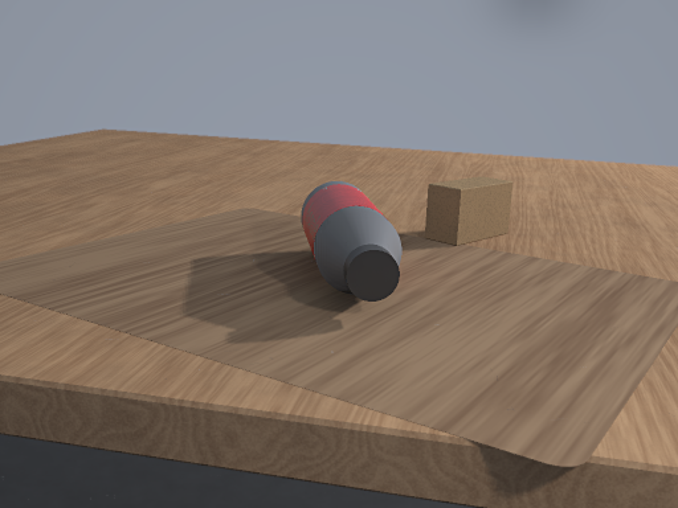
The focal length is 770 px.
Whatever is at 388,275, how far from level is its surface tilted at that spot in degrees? 90°
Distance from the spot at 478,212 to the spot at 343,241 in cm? 21.5 cm
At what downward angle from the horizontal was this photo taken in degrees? 14°
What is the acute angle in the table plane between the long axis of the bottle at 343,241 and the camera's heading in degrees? 8°
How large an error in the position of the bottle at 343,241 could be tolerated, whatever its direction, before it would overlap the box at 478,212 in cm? 6.7 cm
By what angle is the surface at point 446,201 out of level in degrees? 90°
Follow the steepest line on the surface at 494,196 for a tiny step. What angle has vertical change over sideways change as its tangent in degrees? 90°
